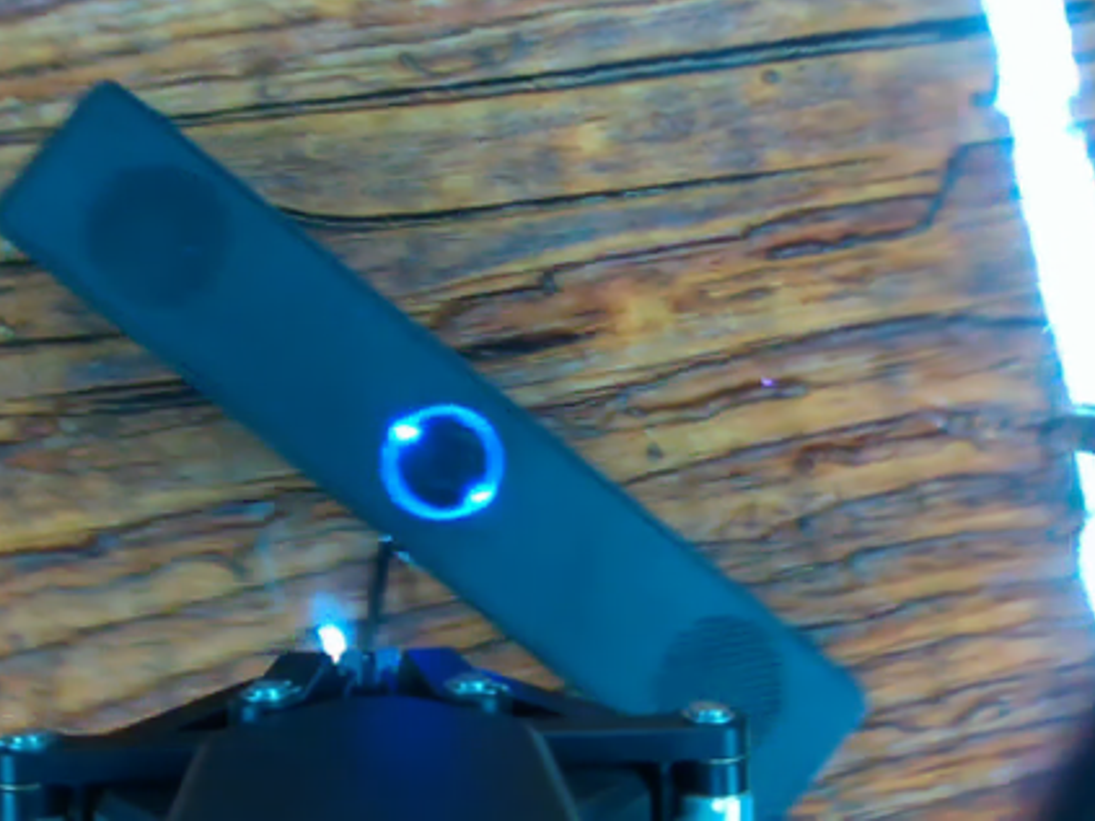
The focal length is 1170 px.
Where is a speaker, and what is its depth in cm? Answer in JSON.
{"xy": [128, 213], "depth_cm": 35.5}
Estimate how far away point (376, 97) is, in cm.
41.5
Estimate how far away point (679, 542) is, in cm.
37.4
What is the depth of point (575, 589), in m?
0.37
